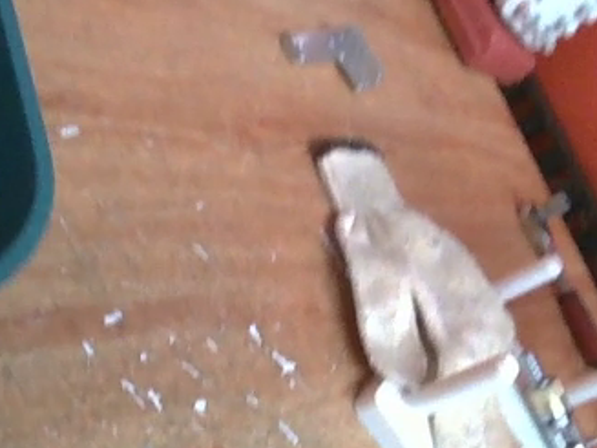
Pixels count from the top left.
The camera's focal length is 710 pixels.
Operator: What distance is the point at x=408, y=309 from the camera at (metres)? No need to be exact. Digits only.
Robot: 0.37
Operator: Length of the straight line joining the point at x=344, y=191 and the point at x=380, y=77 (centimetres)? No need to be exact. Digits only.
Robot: 13
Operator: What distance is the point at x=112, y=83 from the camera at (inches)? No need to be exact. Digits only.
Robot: 13
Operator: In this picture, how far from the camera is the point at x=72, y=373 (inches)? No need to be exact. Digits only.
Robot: 10
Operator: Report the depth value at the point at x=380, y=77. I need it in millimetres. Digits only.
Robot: 507
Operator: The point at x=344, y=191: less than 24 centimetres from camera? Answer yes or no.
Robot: No
